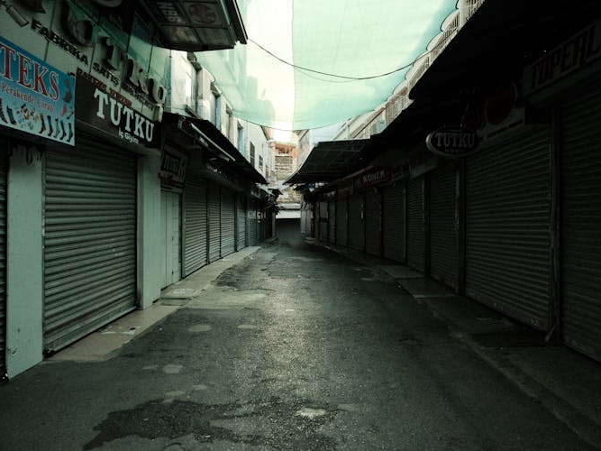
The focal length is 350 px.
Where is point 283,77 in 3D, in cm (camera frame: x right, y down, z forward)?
(-41, -366, 855)

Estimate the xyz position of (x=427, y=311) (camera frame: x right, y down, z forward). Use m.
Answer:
(2.68, 1.81, 7.17)

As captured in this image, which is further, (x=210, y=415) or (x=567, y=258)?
(x=567, y=258)

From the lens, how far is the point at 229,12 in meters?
5.99

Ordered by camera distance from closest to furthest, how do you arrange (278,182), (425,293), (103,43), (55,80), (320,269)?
(55,80)
(103,43)
(425,293)
(320,269)
(278,182)

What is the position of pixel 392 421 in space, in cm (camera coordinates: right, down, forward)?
(86, 182, 317)

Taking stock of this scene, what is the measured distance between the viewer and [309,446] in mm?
2851

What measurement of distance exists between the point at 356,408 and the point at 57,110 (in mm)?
4877

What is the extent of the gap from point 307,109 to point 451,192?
4.77 meters

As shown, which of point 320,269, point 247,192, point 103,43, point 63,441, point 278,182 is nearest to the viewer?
point 63,441

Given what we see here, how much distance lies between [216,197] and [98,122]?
9.87 metres

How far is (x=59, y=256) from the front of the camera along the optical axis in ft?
16.6

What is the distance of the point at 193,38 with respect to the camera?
715cm

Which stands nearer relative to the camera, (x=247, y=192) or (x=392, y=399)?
(x=392, y=399)

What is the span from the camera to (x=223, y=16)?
19.9ft

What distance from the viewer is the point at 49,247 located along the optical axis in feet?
15.9

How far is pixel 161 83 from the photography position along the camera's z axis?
792cm

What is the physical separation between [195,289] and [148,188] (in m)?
3.19

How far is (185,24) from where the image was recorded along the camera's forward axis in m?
6.72

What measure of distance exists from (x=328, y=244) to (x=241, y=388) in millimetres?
22756

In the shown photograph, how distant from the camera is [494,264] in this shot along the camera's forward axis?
23.1ft

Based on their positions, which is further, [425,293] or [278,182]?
[278,182]

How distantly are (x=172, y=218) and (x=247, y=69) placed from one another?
448 centimetres
